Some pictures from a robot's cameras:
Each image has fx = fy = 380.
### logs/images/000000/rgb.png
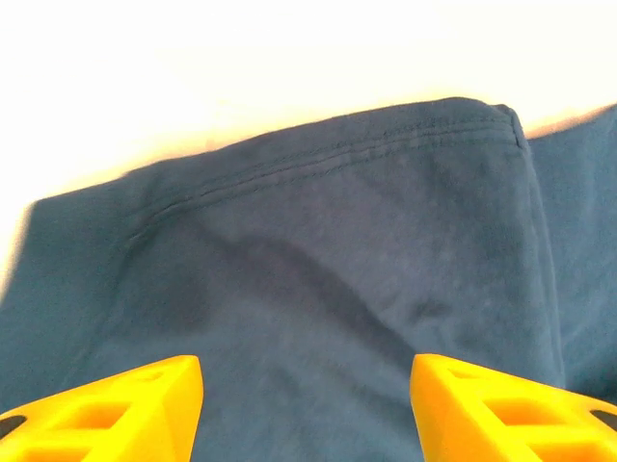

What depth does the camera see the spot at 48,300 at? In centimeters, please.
10.4
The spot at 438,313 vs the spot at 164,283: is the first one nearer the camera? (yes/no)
No.
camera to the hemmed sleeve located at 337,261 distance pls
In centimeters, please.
12.9
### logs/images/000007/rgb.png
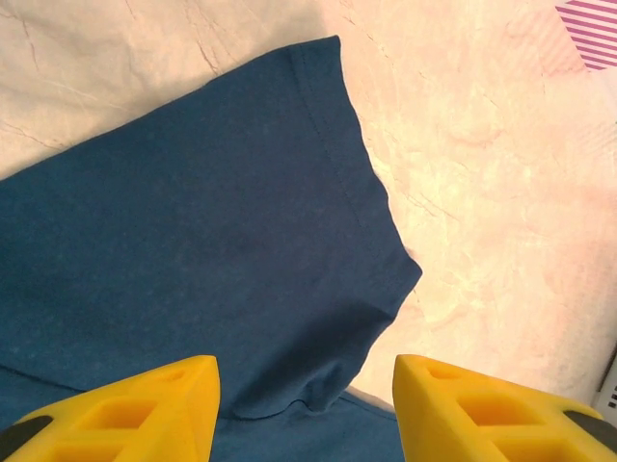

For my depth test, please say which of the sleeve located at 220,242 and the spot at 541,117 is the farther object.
spot at 541,117
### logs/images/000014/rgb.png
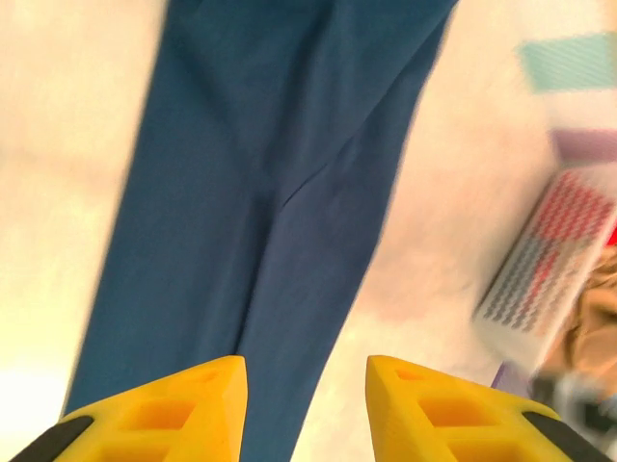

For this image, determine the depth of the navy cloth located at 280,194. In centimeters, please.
27.3
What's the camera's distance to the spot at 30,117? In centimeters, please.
17.6
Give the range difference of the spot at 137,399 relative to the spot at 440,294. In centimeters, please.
-38.8
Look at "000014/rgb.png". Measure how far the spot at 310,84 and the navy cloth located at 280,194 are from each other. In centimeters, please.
7.9
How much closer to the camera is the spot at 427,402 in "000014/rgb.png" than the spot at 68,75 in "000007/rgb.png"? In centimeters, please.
7.0
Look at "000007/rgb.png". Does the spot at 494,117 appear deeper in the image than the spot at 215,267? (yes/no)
Yes.
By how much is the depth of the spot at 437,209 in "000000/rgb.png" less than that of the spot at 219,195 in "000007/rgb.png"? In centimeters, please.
3.7
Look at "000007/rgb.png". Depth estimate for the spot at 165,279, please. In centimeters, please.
16.8
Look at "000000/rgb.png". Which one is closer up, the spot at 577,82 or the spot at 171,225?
spot at 171,225
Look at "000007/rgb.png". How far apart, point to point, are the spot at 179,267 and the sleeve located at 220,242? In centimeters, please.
2.2
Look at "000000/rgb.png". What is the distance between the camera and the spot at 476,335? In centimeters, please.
15.1
